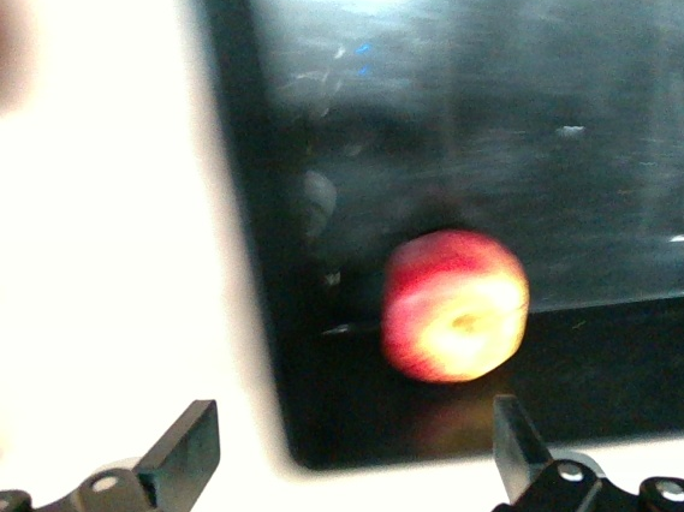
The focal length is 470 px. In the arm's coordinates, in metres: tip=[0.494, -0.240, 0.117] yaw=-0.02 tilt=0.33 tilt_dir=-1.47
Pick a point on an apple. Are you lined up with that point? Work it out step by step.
Apple: at (458, 305)
Going straight down, the gripper lands at: (361, 254)
Gap right in the image ≈ 0.045 m
Gap up in the image ≈ 0.005 m (measured in the arm's xy plane; from this camera angle, the point appears below the landing spot)
Image right, in the arm's axes = (cos(yaw), sin(yaw)) = (cos(-0.02), sin(-0.02)) = (1.000, -0.020)
Image up, in the arm's axes = (-sin(yaw), cos(yaw)) = (0.020, 1.000)
Move = gap right * image right + gap up * image up = 0.045 * (1.000, -0.020) + 0.005 * (0.020, 1.000) = (0.045, 0.004) m
Goal = tip + move = (0.494, -0.240) + (0.045, 0.004) = (0.539, -0.236) m
Length of the move = sqrt(0.045^2 + 0.004^2) = 0.045 m
Lined up (within 0.02 m)? 0.045 >= 0.02, so no
